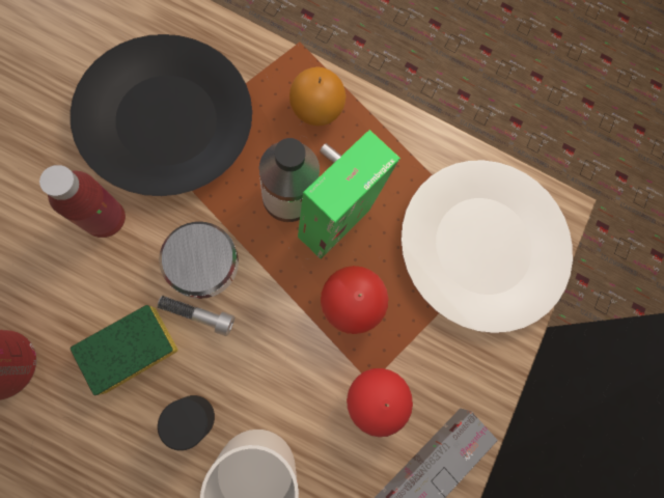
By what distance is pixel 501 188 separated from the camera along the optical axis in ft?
2.046

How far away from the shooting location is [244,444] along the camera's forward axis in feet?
1.473

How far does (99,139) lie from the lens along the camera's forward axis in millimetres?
583

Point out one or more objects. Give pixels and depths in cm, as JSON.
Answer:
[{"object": "plate", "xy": [161, 115], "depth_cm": 60.6}, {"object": "cylinder", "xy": [186, 422], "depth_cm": 48.3}, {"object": "bottle", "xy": [286, 177], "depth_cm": 48.8}]

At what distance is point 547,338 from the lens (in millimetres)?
1225

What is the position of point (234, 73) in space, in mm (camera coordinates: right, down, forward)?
(-121, -220, 609)

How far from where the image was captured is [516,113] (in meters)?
1.715

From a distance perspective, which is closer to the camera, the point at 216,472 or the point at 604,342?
the point at 216,472

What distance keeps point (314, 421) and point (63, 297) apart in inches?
12.49

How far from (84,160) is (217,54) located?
8.14 inches

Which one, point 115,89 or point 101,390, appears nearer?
point 101,390

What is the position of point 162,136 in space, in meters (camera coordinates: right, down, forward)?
(-0.209, -0.139, 0.600)

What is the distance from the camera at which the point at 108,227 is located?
1.796ft

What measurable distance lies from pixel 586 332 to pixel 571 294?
561mm

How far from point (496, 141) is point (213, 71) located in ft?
4.249

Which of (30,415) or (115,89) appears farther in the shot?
(115,89)

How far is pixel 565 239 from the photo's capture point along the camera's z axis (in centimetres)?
61.1

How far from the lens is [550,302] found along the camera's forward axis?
59.0 cm
